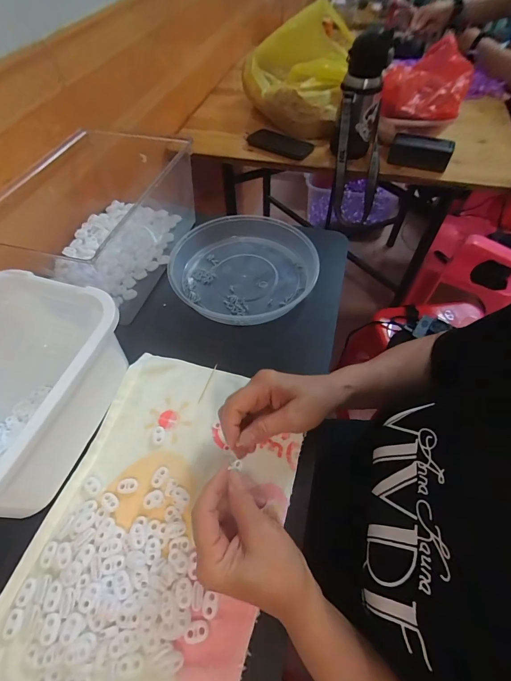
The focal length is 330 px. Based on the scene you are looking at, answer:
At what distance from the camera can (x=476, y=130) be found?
32.69 inches

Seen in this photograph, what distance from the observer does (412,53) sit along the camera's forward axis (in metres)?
1.179

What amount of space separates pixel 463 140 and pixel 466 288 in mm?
551

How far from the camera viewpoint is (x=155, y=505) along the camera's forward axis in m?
0.348

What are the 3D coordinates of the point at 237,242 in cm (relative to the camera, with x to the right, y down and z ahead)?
(-3.3, -18.2, 60.4)

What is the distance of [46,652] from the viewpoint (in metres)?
0.281

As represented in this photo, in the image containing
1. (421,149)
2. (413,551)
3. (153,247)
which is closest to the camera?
(413,551)

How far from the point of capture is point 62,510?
1.151 ft

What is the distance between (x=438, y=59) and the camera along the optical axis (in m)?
0.789

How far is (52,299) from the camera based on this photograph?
1.302ft

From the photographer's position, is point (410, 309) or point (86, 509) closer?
point (86, 509)

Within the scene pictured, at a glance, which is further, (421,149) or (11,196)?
(421,149)

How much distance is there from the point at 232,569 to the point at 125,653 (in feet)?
0.463

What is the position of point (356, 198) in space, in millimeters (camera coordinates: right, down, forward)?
(526, -738, 1704)

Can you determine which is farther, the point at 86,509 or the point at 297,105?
the point at 297,105

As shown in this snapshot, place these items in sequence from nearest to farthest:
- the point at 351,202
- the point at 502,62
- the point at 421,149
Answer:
the point at 421,149 < the point at 502,62 < the point at 351,202

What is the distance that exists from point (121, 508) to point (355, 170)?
2.655ft

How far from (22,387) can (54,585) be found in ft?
0.837

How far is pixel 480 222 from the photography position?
1347 millimetres

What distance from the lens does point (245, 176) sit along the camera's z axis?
109.6 centimetres

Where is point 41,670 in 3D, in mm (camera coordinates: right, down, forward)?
(-182, 280, 277)

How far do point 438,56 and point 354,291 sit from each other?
3.163 ft

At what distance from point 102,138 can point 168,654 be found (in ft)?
2.488
